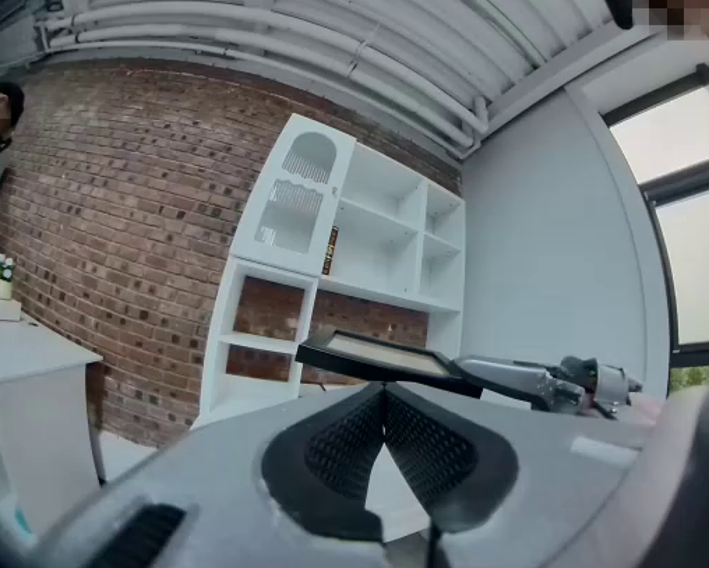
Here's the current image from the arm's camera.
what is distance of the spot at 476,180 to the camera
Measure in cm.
143 cm

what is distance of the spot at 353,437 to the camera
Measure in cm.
8 cm

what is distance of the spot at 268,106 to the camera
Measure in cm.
104 cm

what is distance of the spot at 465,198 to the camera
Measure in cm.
151 cm

